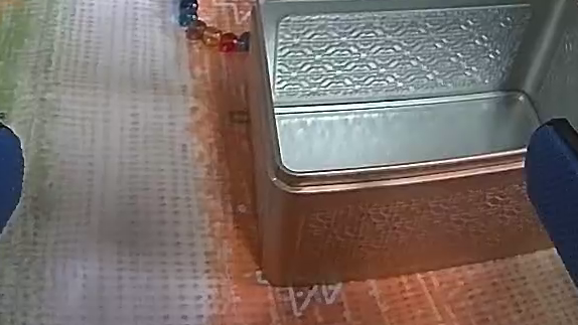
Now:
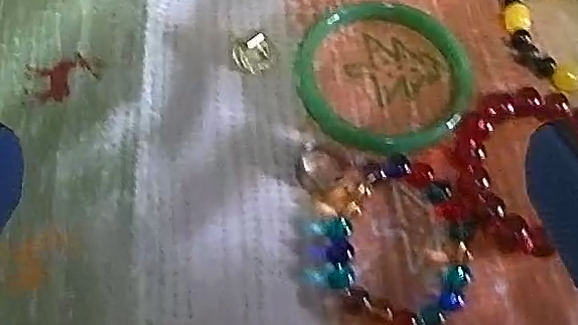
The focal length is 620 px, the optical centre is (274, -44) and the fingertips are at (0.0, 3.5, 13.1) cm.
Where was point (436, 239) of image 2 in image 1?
[255, 7]
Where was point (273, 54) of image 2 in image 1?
out of view
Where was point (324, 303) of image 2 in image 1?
[177, 32]
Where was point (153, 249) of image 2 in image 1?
out of view
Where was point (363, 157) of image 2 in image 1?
out of view
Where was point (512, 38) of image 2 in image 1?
out of view
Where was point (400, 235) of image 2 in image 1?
[231, 6]
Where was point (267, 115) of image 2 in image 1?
out of view
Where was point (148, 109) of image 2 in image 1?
out of view
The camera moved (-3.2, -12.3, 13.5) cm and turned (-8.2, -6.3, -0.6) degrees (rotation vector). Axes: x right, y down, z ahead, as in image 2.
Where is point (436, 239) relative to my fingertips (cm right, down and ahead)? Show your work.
Same point in image 1: (255, 7)
Lens distortion: too large to triangulate
Depth by eye ≈ 20.1 cm
Right of the camera ≈ 5.8 cm
Down from the camera ≈ 10.2 cm
From the fingertips = (right, down, depth) - fingertips = (5.8, 10.2, 20.1) - (0.0, 3.5, 13.1) = (5.8, 6.7, 7.0) cm
Between the fingers? no
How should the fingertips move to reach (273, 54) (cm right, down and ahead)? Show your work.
Same point in image 1: out of view, so can't triangulate
Depth by eye ≈ 25.7 cm
Right of the camera = (x - centre x) * depth / focal length = (273 - 274) * 25.7 / 620 = 0.0 cm
Down from the camera = (y - centre y) * depth / focal length = (54 - (-44)) * 25.7 / 620 = 4.1 cm
From the fingertips = (right, down, depth) - fingertips = (0.0, 4.1, 25.7) - (0.0, 3.5, 13.1) = (0.0, 0.6, 12.6) cm
Between the fingers? no
